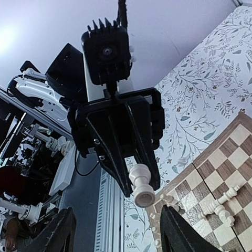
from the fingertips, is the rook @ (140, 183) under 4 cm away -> Yes.
